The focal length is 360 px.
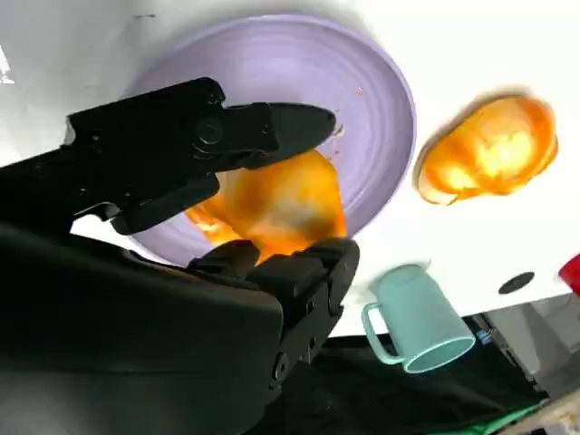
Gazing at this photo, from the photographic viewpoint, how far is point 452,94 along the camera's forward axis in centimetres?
24.9

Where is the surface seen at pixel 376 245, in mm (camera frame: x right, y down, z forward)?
(86, 29, 353)

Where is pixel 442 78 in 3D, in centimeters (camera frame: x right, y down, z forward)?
(10.3, -9.4, 23.8)

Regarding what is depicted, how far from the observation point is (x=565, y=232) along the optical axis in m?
0.427

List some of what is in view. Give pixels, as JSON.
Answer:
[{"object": "bread", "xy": [277, 204]}]

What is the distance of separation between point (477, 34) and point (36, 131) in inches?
10.55

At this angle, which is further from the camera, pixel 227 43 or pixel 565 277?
pixel 565 277

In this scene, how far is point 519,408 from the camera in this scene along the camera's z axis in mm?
654

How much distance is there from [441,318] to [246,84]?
0.290m

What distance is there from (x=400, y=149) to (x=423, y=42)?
0.225 ft

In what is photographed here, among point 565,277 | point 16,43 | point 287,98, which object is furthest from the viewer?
point 565,277

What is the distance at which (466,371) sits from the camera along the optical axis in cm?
69.2

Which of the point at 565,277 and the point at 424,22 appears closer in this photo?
the point at 424,22

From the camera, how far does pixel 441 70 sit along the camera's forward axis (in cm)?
23.3

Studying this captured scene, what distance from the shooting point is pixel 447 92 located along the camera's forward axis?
9.71 inches

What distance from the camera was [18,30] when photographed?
0.527 ft

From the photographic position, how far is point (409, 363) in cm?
34.7

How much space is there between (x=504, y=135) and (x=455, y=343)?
223mm
